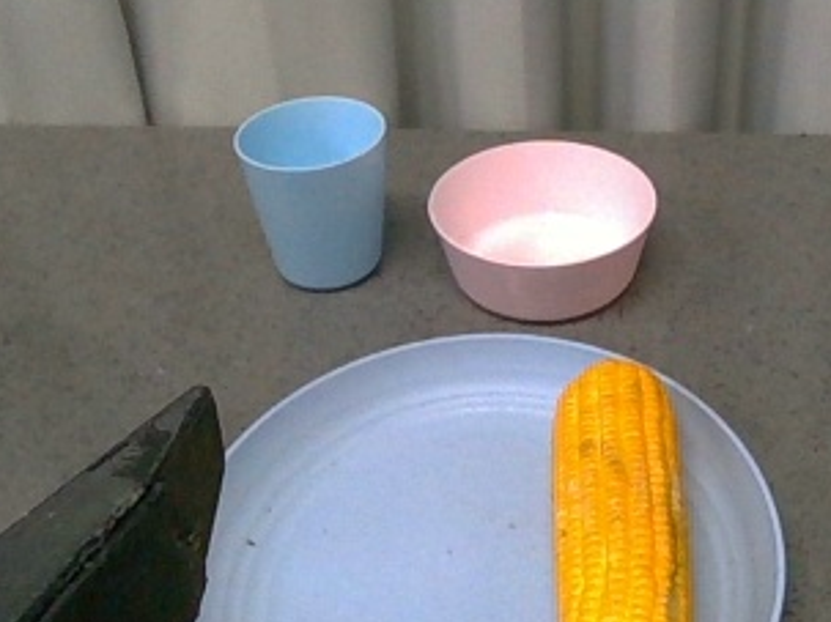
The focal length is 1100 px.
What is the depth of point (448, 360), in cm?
48.9
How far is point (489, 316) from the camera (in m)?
0.562
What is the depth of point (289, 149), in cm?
59.1
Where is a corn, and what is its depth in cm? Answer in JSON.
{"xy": [615, 445], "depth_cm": 41.1}
